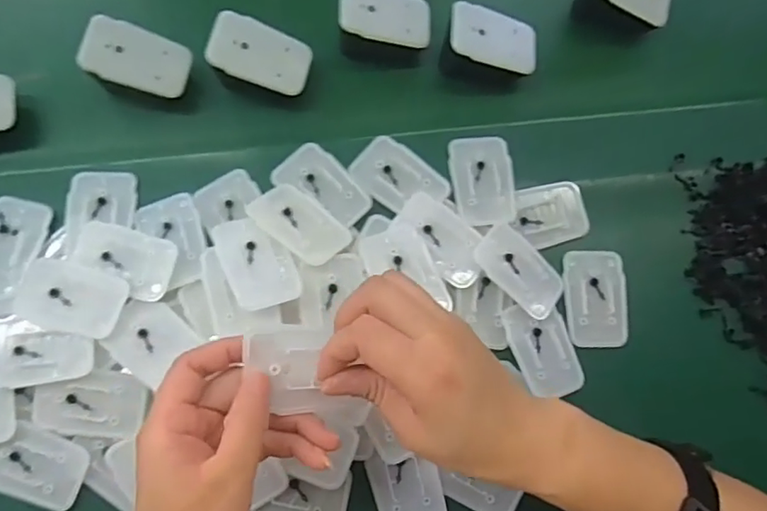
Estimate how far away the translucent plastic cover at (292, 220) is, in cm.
38.5
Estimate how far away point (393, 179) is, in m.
0.410
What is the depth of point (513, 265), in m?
0.398
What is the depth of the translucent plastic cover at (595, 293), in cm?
41.4
